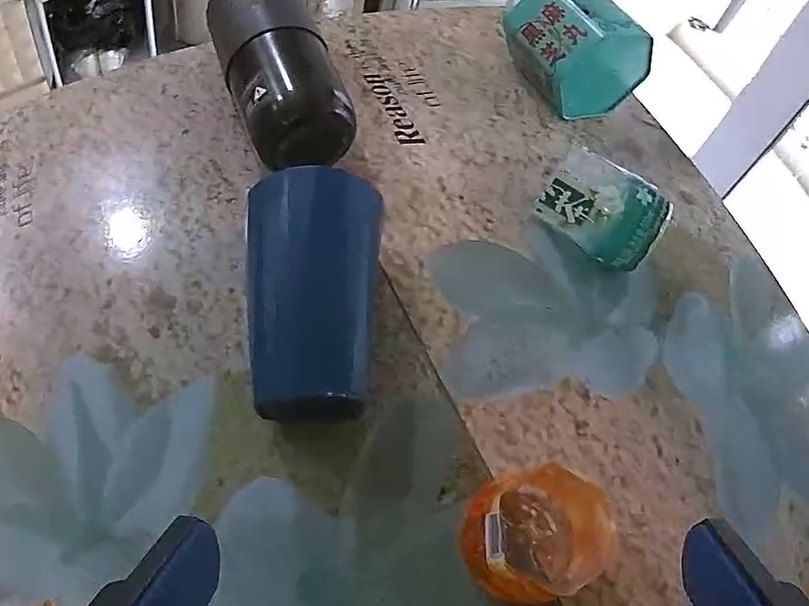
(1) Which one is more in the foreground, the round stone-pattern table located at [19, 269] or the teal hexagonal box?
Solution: The closer one is the round stone-pattern table.
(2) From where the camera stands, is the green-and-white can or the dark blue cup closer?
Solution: The nearer one is the dark blue cup.
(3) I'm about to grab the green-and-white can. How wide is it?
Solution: That'd be about 7.8 centimetres.
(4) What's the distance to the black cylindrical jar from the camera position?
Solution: 29.3 centimetres or so.
